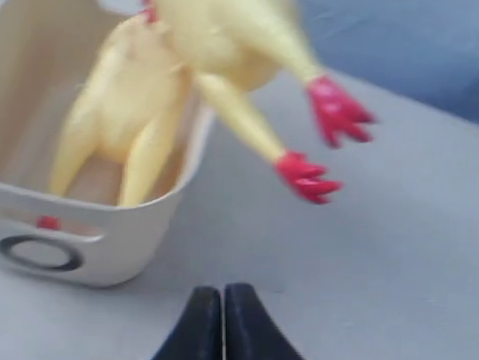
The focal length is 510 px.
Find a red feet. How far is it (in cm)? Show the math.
Position in the image: (301, 174)
Endpoints: (284, 155), (327, 196)
Span in pixels = sqrt((327 - 284)^2 + (196 - 155)^2) = 59 px
Physical span: about 3.7 cm
Depth = focal length * physical span / span in pixels = 510 * 3.7 / 59 = 32.0 cm
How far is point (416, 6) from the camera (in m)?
0.705
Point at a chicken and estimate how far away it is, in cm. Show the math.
Position in the image: (233, 27)
Endpoints: (200, 93), (299, 25)
Span in pixels = sqrt((299 - 200)^2 + (93 - 25)^2) = 120 px
Physical span: about 8.6 cm
Depth = focal length * physical span / span in pixels = 510 * 8.6 / 120 = 36.5 cm
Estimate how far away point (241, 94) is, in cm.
36.9
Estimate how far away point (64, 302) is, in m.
0.438
